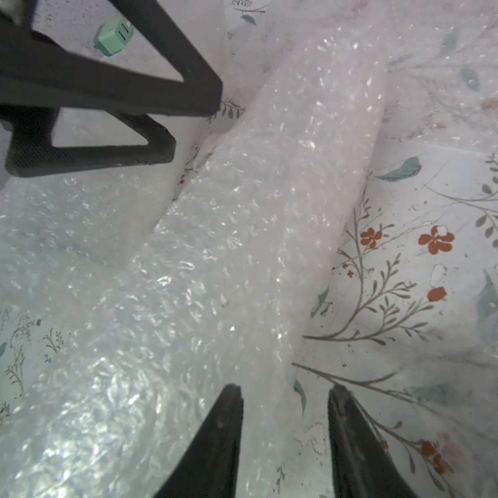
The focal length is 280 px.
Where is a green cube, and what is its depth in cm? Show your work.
Location: (114, 33)
Edges: (100, 27), (125, 44)
Span in pixels = √((125 − 100)² + (44 − 27)²) = 30 px
True span ≈ 4.5 cm
Distance from the camera = focal length × true span / span in pixels = 280 × 4.5 / 30 = 42.0 cm
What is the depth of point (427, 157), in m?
0.181
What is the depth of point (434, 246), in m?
0.158
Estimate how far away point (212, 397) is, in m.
0.123
